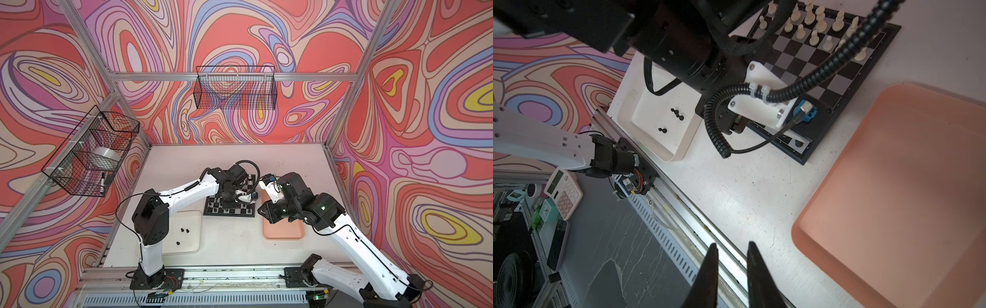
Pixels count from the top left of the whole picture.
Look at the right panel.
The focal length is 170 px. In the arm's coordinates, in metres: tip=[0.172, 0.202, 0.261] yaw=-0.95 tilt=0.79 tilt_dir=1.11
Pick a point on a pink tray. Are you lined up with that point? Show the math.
Pink tray: pixel (893, 187)
Going straight down, the gripper lands at: (786, 210)
Offset right in the picture ~ 0.156 m
Offset up in the picture ~ 0.037 m
Picture right, in the arm's axes = (cos(yaw), sin(yaw)) = (cos(-0.95), sin(-0.95)) = (0.582, -0.813)
Picture up, in the arm's axes = (-sin(yaw), cos(yaw)) = (0.813, 0.582)
Move = offset right * picture right + offset up * picture up = 0.156 * (0.582, -0.813) + 0.037 * (0.813, 0.582) = (0.121, -0.105) m
Goal = tip + move = (0.172, 0.202) + (0.121, -0.105) = (0.293, 0.097) m
Distance to move = sqrt(0.121**2 + (-0.105)**2) = 0.160 m
Lined up (within 0.02 m)? 0.160 >= 0.02, so no
